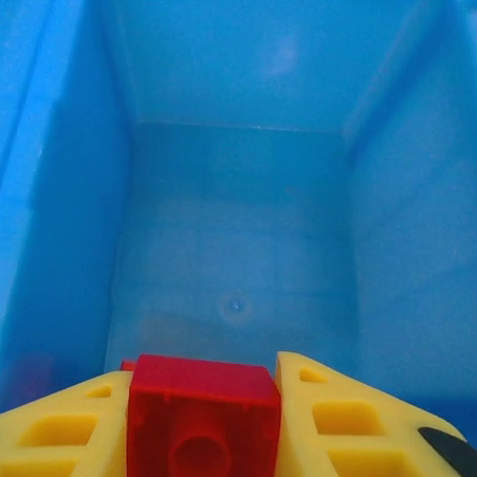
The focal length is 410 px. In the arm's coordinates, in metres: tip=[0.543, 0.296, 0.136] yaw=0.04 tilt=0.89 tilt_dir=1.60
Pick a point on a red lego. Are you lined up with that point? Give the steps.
Red lego: at (203, 410)
Spot straight below the gripper: (198, 385)
Offset right in the image ≈ 0.001 m
Offset up in the image ≈ -0.006 m
Image right, in the arm's axes = (cos(yaw), sin(yaw)) = (cos(0.04), sin(0.04)) = (0.999, 0.040)
Image up, in the arm's axes = (-sin(yaw), cos(yaw)) = (-0.040, 0.999)
Move = offset right * image right + offset up * image up = 0.001 * (0.999, 0.040) + (-0.006) * (-0.040, 0.999) = (0.001, -0.006) m
New position = tip + move = (0.543, 0.296) + (0.001, -0.006) = (0.544, 0.290) m
Distance to move = sqrt(0.001^2 + (-0.006)^2) = 0.006 m
Lined up (within 0.02 m)? 0.006 < 0.02, so yes
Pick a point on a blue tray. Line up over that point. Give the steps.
Blue tray: at (235, 250)
Spot straight below the gripper: (198, 385)
Offset right in the image ≈ 0.022 m
Offset up in the image ≈ 0.077 m
Image right, in the arm's axes = (cos(yaw), sin(yaw)) = (cos(0.04), sin(0.04)) = (0.999, 0.040)
Image up, in the arm's axes = (-sin(yaw), cos(yaw)) = (-0.040, 0.999)
Move = offset right * image right + offset up * image up = 0.022 * (0.999, 0.040) + 0.077 * (-0.040, 0.999) = (0.019, 0.078) m
New position = tip + move = (0.543, 0.296) + (0.019, 0.078) = (0.562, 0.374) m
Distance to move = sqrt(0.019^2 + 0.078^2) = 0.080 m
Lined up to begin with (within 0.02 m)? 0.080 >= 0.02, so no
